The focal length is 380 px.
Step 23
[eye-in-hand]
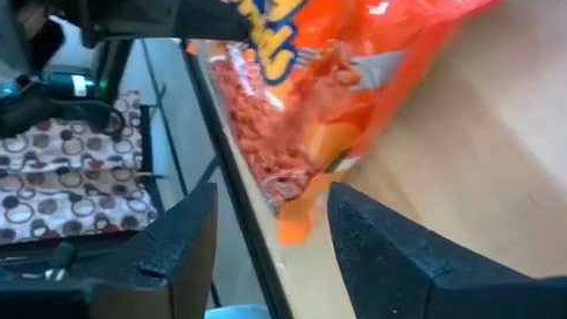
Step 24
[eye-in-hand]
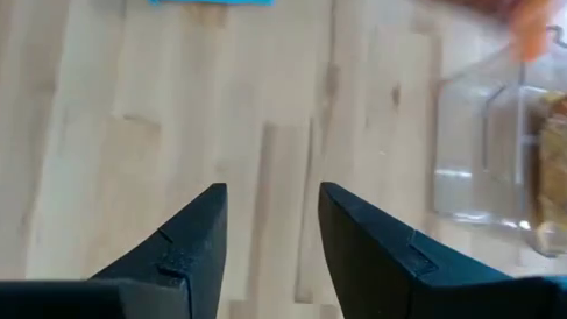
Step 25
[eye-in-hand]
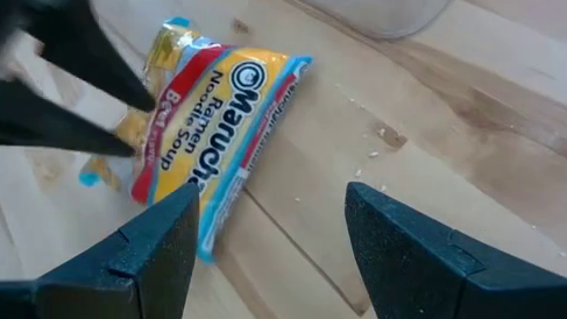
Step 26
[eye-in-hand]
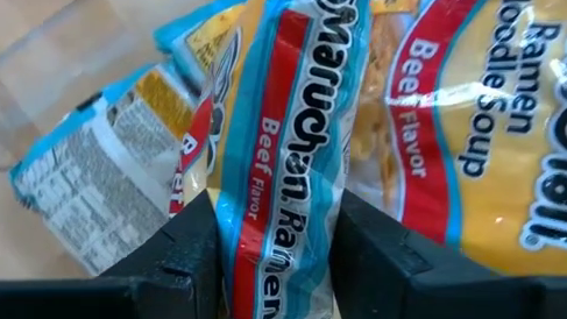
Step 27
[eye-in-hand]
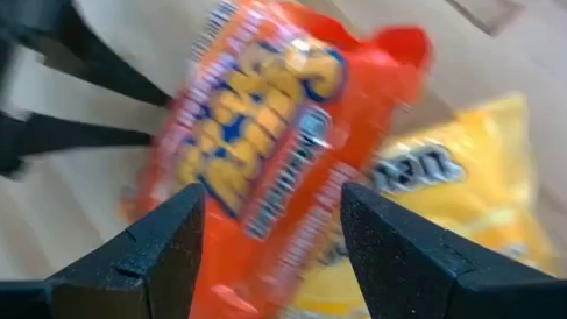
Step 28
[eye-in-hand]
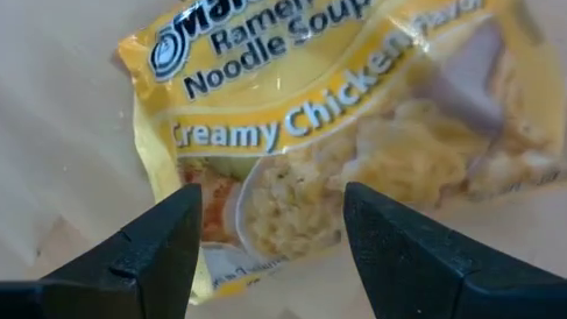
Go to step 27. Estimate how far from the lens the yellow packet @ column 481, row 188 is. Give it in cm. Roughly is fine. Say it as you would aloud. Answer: Fifteen centimetres.
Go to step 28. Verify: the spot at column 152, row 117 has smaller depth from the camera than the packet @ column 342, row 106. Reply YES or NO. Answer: NO.
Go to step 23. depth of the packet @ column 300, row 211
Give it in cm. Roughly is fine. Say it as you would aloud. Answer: Nineteen centimetres.
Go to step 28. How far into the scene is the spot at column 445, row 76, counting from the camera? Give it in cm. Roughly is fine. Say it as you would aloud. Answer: Eleven centimetres.
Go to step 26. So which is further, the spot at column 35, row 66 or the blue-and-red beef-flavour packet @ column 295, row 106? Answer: The spot at column 35, row 66.
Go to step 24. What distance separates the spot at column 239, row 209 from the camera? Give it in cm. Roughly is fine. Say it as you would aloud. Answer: Thirty-three centimetres.
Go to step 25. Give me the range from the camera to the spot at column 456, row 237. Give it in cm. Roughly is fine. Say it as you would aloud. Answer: Eight centimetres.
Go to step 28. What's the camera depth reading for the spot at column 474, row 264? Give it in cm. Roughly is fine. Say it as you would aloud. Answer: Seven centimetres.
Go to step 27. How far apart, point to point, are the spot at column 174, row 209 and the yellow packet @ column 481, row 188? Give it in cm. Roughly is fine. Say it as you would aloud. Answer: Twelve centimetres.
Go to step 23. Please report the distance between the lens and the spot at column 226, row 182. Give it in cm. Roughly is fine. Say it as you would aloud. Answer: Twenty-six centimetres.
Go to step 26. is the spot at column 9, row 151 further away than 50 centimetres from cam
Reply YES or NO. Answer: NO.
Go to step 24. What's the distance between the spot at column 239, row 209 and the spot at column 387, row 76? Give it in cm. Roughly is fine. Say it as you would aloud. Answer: Nineteen centimetres.
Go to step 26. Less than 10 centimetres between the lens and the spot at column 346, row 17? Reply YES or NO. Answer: YES.
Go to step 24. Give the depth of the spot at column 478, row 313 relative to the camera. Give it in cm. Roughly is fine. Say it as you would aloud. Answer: Five centimetres.
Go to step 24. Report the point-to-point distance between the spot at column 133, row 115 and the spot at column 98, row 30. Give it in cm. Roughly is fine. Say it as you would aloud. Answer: Eight centimetres.
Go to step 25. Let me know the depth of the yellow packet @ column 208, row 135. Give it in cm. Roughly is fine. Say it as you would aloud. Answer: Twenty-two centimetres.
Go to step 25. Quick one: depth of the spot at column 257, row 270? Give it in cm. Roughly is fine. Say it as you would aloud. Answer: Twenty-two centimetres.
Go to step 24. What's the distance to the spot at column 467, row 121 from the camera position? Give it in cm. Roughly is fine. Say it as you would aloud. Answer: Forty centimetres.
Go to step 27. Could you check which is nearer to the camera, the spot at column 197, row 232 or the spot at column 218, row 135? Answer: The spot at column 197, row 232.
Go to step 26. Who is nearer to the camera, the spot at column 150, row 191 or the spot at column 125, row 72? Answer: The spot at column 150, row 191.
